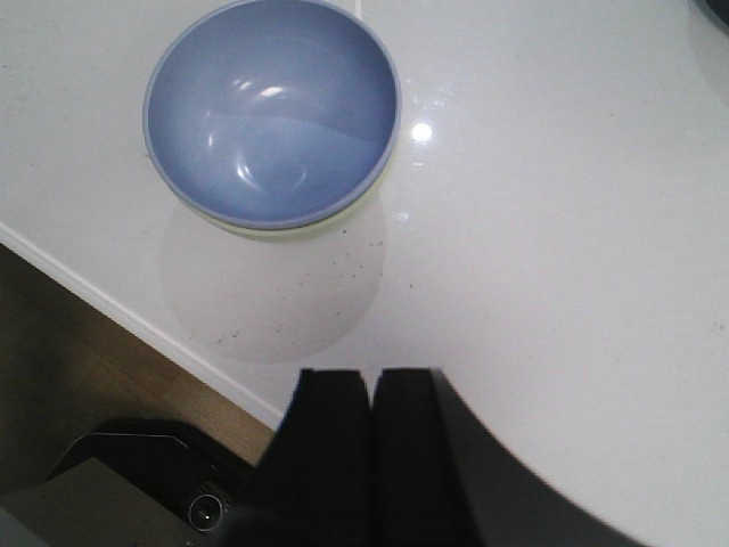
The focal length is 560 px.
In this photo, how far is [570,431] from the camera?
0.307 metres

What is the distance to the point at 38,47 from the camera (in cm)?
40.0

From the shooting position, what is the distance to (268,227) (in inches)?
10.97

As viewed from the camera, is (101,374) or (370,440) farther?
(101,374)

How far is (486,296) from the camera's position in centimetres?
33.3

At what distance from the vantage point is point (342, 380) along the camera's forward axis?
0.351ft

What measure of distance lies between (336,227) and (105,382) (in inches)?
34.83

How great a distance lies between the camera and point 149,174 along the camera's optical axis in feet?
1.196

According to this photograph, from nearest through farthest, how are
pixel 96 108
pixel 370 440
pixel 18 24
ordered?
pixel 370 440 < pixel 96 108 < pixel 18 24

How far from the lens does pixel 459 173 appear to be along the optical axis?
36.0 cm

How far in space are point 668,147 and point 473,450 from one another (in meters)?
0.347

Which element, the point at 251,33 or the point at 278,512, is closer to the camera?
the point at 278,512

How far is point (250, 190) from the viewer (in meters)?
0.341

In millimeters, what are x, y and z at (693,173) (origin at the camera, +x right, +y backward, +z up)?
(210, -357, 55)

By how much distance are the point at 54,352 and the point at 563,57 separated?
105.1 cm

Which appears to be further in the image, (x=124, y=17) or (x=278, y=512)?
(x=124, y=17)

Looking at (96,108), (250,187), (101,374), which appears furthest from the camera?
(101,374)

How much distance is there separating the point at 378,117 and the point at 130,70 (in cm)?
19.1

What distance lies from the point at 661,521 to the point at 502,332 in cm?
12.3

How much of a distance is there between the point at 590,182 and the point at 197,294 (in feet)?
0.831

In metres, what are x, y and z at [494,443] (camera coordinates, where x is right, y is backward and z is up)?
(0.021, -0.088, -0.029)

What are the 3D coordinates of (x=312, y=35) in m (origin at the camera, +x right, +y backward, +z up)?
(-0.028, -0.326, 0.130)

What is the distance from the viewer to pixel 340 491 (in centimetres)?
7.7
